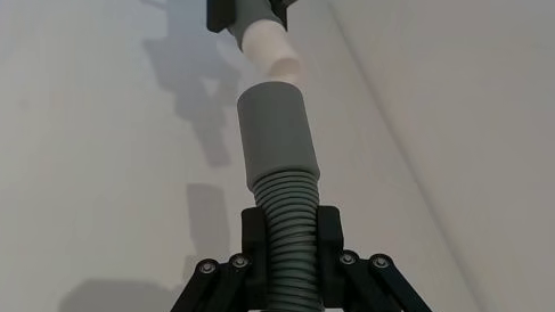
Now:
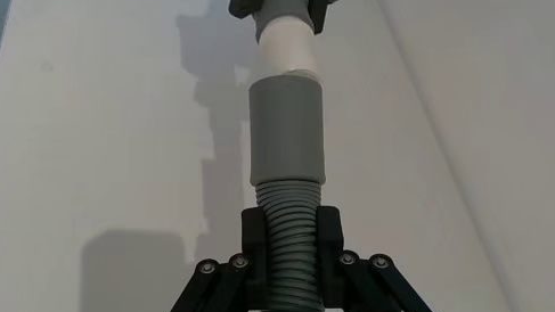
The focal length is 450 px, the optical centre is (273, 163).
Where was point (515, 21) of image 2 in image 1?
[463, 45]
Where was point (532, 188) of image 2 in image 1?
[491, 199]
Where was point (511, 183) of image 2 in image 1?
[471, 196]
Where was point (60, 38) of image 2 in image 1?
[34, 74]
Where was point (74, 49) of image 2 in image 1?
[48, 84]
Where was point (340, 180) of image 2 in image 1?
hidden
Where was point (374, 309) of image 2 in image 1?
on the gripper
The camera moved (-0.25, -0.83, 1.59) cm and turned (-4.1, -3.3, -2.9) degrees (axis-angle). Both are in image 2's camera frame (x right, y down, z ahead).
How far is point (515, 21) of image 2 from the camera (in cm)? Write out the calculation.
In image 1: (463, 45)
Lens distortion: small
With the camera's turn undone = (463, 45) rotated by (4.1, 3.3, 2.9) degrees = (506, 17)
Shift in x = 506 - 515 = -9 px, too small to triangulate
Estimated depth ≈ 49.7 cm
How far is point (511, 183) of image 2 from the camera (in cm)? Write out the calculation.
In image 1: (471, 196)
Lens distortion: small
With the camera's turn undone = (471, 196) rotated by (4.1, 3.3, 2.9) degrees = (501, 175)
Shift in x = 501 - 511 = -10 px
Pixels from centre = 501 - 273 = 228 px
Depth = (focal length * move right - pixels from centre * move ahead) / shift = (450 * (-0.25) - 228 * 1.59) / (-10) = (-112.5 - 362.52) / (-10) = -475.02 / (-10) = 47.5 cm
